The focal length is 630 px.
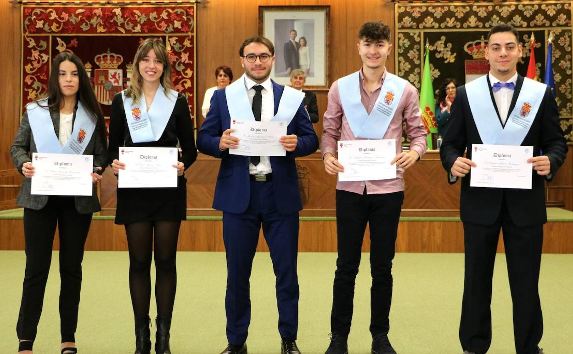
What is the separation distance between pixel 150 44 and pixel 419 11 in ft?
19.1

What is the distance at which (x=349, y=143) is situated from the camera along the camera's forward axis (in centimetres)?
275

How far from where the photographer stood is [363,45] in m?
2.80

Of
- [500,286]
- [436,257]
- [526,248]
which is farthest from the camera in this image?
[436,257]

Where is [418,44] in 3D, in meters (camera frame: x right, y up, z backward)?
(1.67, 1.67, -7.94)

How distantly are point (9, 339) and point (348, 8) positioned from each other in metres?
6.06

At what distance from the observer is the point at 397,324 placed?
3.46 m

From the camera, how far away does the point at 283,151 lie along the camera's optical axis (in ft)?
9.02

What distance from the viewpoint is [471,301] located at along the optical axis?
2654mm

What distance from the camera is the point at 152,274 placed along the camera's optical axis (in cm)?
472

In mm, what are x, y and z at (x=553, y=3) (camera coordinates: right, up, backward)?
(3327, 2150, -7809)

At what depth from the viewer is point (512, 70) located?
2598 mm

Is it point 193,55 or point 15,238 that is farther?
point 193,55

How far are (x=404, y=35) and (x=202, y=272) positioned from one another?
453 centimetres

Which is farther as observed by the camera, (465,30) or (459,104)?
(465,30)

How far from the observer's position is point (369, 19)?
8117 millimetres

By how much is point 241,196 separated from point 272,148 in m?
0.25

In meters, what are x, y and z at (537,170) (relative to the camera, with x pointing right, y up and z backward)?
(1.01, 0.02, -2.52)

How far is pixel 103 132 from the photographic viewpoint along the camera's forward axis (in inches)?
115

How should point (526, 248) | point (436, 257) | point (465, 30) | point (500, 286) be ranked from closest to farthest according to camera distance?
1. point (526, 248)
2. point (500, 286)
3. point (436, 257)
4. point (465, 30)

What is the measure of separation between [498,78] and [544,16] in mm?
5913

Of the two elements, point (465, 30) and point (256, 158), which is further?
point (465, 30)

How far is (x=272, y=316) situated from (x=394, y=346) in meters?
0.82
